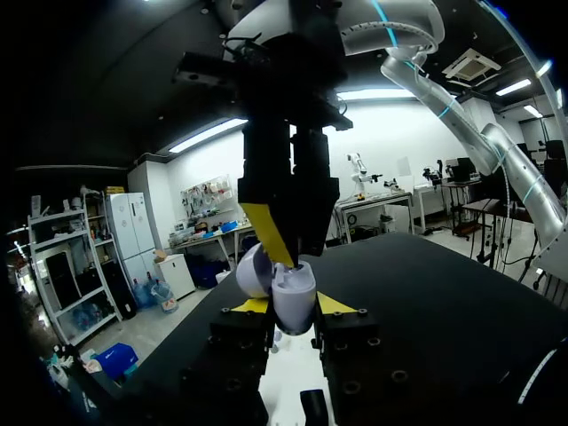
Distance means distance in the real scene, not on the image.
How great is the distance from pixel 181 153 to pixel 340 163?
317.1 cm

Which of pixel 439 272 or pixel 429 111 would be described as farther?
pixel 429 111

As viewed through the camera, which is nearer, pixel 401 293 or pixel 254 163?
pixel 254 163

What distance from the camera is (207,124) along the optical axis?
8.574 ft

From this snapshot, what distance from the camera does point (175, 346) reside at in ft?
0.814

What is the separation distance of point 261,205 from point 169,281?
2822mm

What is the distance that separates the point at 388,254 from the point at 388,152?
9.838 ft

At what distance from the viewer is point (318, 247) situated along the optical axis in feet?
0.366

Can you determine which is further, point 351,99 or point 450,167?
point 351,99

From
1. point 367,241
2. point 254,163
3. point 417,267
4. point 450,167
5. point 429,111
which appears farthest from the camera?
point 429,111

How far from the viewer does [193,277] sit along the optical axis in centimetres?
257.6

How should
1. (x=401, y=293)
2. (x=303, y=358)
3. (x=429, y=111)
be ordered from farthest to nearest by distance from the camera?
1. (x=429, y=111)
2. (x=401, y=293)
3. (x=303, y=358)

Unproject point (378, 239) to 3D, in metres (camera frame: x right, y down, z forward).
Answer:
(0.298, 0.058, 0.640)

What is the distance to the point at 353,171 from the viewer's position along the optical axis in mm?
2875

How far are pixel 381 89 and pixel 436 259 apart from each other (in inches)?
123.35

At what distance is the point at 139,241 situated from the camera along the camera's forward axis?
236.2 centimetres

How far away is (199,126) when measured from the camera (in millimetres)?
2608

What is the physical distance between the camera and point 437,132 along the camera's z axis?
2638 mm

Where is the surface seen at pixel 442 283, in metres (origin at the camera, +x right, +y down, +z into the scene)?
(0.278, 0.115, 0.265)

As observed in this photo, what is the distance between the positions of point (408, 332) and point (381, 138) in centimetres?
335.5

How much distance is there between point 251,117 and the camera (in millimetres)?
80

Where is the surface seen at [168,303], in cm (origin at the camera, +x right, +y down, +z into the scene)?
(-164.7, 101.8, 181.8)

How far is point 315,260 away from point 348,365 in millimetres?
548
